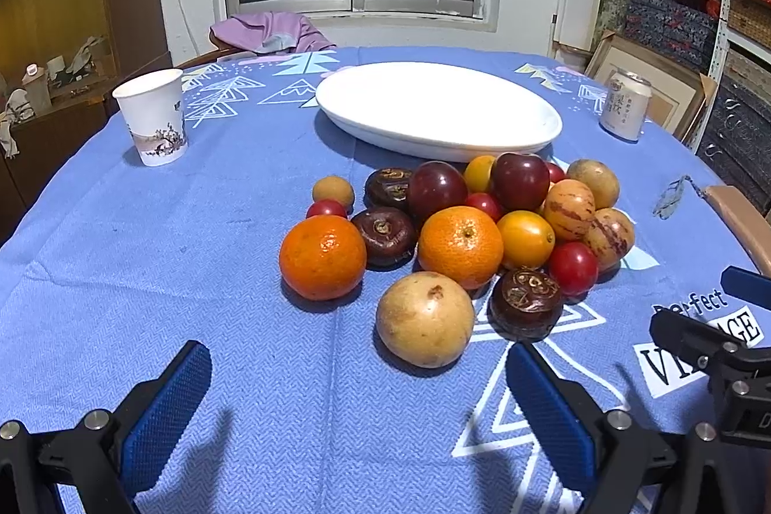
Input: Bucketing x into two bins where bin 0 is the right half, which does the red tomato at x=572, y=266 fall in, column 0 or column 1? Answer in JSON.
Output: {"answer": "column 0"}
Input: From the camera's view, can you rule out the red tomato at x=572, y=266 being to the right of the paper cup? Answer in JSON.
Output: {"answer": "no"}
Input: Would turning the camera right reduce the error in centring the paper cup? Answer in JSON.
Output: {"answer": "no"}
